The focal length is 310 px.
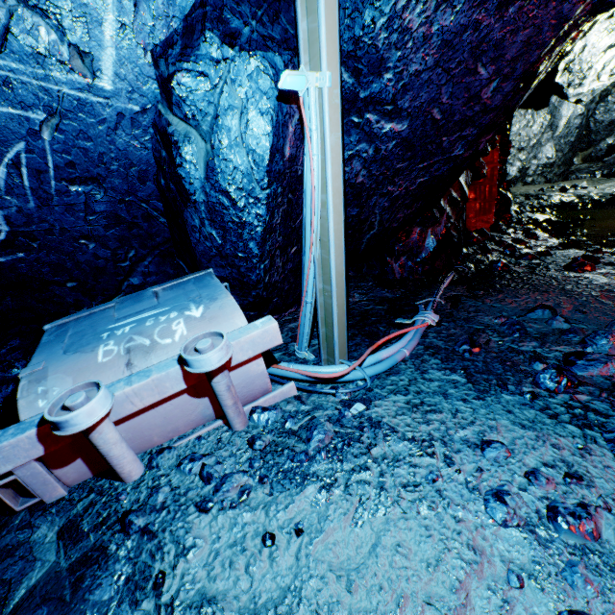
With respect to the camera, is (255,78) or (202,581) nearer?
(202,581)

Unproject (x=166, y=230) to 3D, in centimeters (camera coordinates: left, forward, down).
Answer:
(132, 289, -73)

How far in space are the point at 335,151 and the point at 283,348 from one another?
1.81m

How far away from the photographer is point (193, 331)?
200 cm

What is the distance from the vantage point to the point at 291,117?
7.50 ft

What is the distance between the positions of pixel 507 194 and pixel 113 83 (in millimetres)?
6933

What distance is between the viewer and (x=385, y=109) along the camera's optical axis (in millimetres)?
2314

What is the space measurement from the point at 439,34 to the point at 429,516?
2.68m

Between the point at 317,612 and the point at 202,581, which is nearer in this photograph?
the point at 317,612

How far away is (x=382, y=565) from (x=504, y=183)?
714 cm

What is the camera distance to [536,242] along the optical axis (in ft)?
17.4

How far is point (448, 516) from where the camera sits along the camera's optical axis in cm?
134

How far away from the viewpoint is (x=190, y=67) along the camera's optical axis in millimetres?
1971

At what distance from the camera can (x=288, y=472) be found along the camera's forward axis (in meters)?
1.66

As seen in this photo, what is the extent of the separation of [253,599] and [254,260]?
7.20 ft

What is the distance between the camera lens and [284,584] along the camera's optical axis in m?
1.21

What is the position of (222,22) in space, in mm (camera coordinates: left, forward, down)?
(529, 1913, -1773)

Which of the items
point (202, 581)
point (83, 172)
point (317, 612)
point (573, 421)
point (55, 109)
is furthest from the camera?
point (83, 172)

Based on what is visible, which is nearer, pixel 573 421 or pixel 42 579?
pixel 42 579

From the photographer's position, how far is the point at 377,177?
9.59 feet

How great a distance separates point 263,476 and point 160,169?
2.32m

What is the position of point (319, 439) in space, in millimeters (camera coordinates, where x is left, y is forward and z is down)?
(-70, 1787, 768)

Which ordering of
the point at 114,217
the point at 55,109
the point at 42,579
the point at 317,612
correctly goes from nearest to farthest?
the point at 317,612, the point at 42,579, the point at 55,109, the point at 114,217
